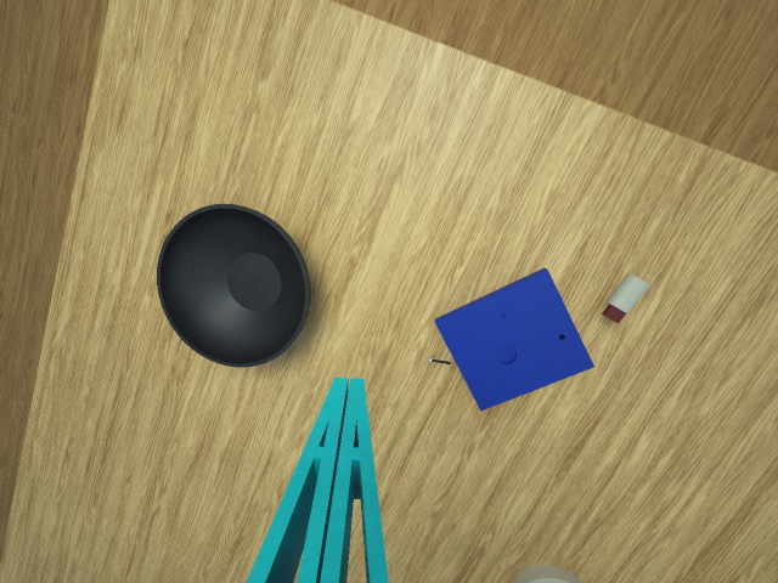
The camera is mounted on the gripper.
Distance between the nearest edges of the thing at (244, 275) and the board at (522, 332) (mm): 137
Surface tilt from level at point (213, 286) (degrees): 29
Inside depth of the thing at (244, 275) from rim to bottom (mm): 48
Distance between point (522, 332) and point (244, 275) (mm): 327
